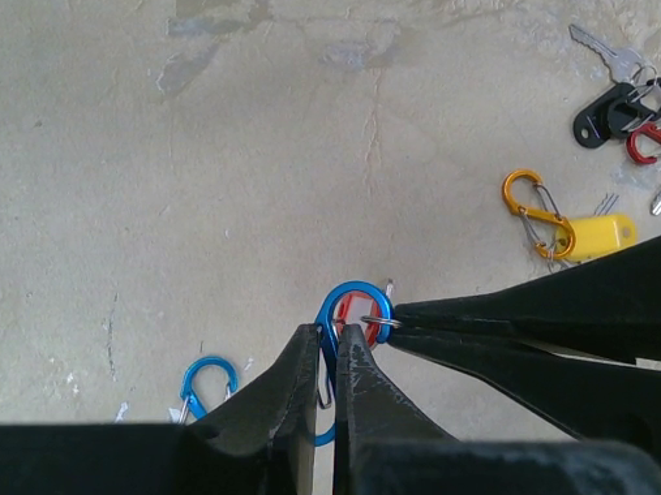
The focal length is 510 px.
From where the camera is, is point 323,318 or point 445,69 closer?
point 323,318

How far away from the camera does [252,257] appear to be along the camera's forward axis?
233 mm

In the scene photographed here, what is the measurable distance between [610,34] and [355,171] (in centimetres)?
17.4

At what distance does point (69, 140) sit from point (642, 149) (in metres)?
0.29

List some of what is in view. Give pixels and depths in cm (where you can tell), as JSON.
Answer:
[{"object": "black-tagged key", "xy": [604, 119], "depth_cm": 26.7}, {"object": "orange clip", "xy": [526, 198], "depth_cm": 26.0}, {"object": "blue carabiner-style keyring", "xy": [356, 293]}, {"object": "yellow-tagged key", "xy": [592, 236], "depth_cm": 25.8}, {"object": "red clip", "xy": [659, 136], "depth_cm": 27.4}]

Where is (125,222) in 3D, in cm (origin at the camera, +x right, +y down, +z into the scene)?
(-8.8, -1.1, 22.4)

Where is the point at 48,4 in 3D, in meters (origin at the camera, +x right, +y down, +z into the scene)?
(-0.122, -0.105, 0.226)

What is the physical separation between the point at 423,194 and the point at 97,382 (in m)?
0.17

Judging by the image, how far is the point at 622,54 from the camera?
27.8cm

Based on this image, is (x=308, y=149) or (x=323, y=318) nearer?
(x=323, y=318)

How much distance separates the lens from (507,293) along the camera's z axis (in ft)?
0.38

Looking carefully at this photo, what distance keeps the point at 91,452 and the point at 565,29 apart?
0.31 m

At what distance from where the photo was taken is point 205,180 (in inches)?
9.12

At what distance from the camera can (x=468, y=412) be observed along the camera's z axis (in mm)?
245

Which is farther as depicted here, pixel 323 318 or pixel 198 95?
pixel 198 95

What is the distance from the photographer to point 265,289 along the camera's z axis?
23.3 centimetres

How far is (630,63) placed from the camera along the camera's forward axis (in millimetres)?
278

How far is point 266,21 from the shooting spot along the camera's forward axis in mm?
243
